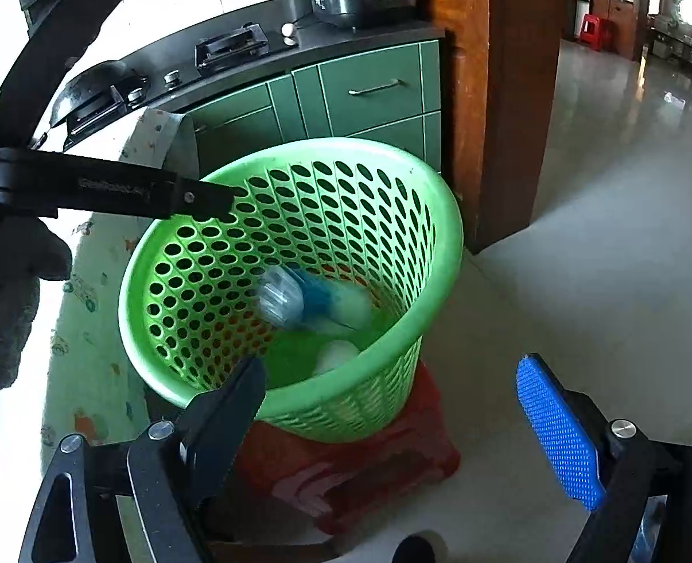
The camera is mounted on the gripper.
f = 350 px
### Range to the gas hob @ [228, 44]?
Somewhere near 771mm.

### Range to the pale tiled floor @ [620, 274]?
Somewhere near 1015mm.

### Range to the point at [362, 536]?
Somewhere near 700mm.

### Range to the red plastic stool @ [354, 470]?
Somewhere near 449mm.

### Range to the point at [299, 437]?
Somewhere near 403mm.

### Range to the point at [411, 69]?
Somewhere near 770mm.

